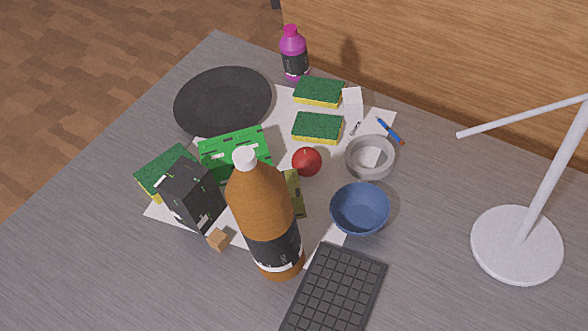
farther object (the block at (352, 104) | the bottle at (265, 216)): The block
camera-nearest of the spot at pixel (269, 45) and the sponge at (319, 92): The sponge at (319, 92)
the spot at pixel (333, 92) vs the spot at pixel (169, 207) nearer: The spot at pixel (169, 207)
the box at (192, 194) observed depth: 847 mm
range the block at (352, 104) to the box at (192, 194): 381 mm
the spot at pixel (183, 47) distance from viewpoint: 2502 mm
